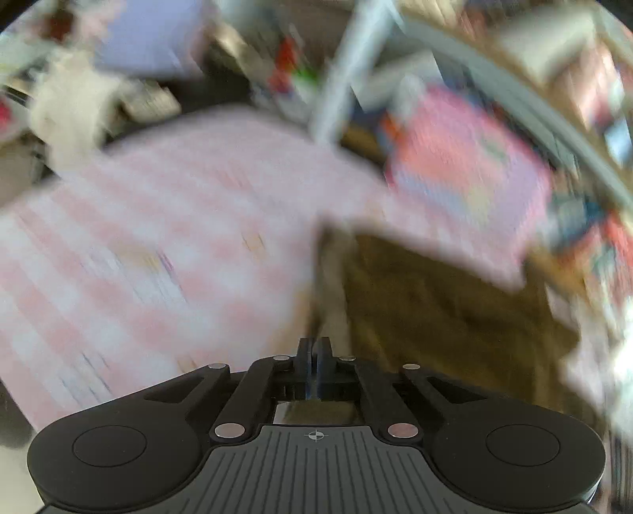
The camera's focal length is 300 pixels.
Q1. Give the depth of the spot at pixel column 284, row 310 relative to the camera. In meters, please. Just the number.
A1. 0.249

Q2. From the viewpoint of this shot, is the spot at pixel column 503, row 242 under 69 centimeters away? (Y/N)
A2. Y

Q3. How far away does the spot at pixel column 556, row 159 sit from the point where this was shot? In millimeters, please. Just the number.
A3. 403

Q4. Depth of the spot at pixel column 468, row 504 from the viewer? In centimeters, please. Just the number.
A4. 3.5

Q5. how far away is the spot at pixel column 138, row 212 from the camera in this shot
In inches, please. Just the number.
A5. 10.3

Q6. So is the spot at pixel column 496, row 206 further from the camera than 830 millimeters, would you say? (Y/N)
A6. N

